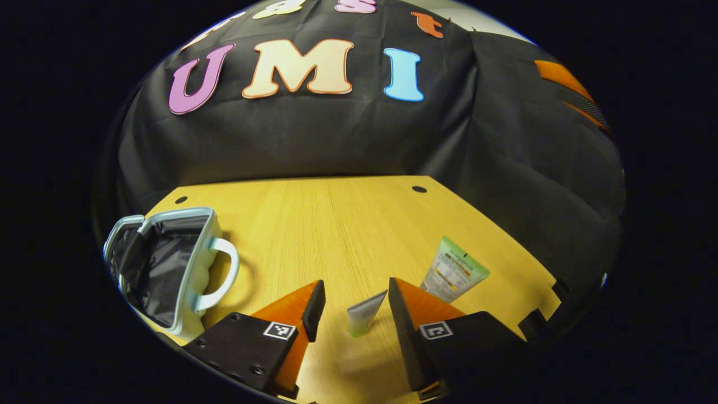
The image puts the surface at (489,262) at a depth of 290 millimetres.
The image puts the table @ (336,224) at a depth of 393 millimetres.
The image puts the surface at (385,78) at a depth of 475 millimetres.
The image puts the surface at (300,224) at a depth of 384 millimetres.
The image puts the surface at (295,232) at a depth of 355 millimetres.
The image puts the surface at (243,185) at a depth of 536 millimetres.
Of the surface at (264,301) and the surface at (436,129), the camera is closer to the surface at (264,301).
